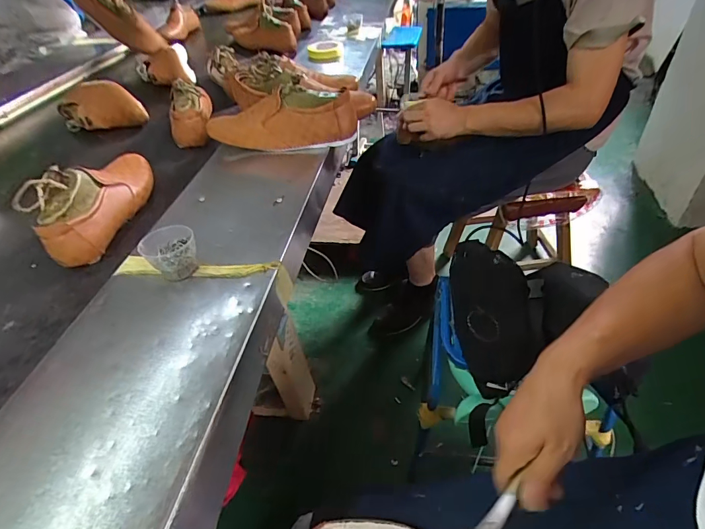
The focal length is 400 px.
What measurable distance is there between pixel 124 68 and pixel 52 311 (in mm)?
1246

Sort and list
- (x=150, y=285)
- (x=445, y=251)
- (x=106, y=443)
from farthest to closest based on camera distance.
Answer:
(x=445, y=251)
(x=150, y=285)
(x=106, y=443)

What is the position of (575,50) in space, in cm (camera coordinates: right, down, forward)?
(43.5, -41.5, 74.5)

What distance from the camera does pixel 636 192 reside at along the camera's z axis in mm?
1803

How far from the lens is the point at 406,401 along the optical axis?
1.12 meters

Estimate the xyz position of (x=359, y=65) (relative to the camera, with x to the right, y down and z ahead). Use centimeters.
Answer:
(2.9, -67.2, 136.3)

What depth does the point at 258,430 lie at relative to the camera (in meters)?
1.06

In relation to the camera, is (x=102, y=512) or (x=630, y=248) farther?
(x=630, y=248)

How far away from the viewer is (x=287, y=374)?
93.1cm

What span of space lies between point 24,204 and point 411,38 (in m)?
1.49

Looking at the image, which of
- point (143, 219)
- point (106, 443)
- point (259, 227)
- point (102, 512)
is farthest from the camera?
point (143, 219)

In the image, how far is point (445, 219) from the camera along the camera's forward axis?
101.6cm

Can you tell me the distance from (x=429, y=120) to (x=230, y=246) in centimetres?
53.0

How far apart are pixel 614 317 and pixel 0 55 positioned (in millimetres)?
2146

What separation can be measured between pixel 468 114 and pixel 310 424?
0.87m

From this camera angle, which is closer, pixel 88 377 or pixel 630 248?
pixel 88 377

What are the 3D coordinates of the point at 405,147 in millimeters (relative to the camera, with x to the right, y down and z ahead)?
(133, -286, 976)

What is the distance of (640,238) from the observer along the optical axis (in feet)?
5.34

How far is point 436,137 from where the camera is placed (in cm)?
88.7

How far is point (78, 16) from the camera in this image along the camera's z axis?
1624mm

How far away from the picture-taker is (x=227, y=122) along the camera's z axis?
0.76m

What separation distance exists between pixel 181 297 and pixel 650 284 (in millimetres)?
531

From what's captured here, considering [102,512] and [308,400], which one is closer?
[102,512]
